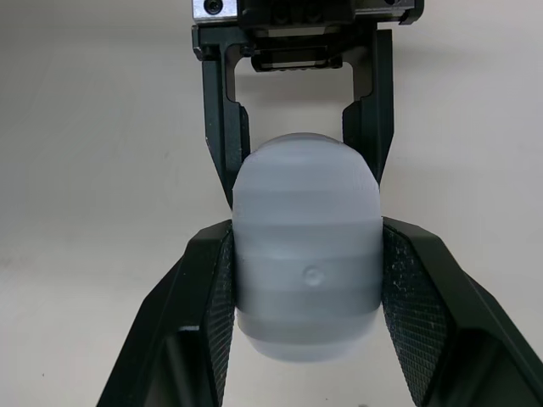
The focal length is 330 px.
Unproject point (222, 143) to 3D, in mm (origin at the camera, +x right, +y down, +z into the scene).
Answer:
(-21, -24, 134)

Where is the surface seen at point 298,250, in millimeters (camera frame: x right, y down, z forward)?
(6, 12, 80)

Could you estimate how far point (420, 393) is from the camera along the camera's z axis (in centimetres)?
6.7

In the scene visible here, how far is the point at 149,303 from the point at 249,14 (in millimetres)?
94

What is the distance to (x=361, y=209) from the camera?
83mm

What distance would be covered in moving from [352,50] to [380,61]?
1.5 centimetres

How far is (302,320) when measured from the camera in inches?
3.21

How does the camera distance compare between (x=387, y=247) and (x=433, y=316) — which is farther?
(x=387, y=247)

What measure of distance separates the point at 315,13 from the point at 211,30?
42mm

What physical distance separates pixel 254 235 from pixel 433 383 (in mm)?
49

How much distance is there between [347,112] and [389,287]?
80 millimetres

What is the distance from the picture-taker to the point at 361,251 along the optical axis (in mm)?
82

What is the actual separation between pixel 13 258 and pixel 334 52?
0.226 meters

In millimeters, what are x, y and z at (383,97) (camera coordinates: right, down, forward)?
(40, -38, 120)

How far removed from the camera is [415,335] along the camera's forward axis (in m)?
0.069

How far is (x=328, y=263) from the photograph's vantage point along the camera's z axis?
80mm

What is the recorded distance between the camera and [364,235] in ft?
0.272

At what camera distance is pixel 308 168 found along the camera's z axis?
8.3cm

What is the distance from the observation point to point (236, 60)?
138mm
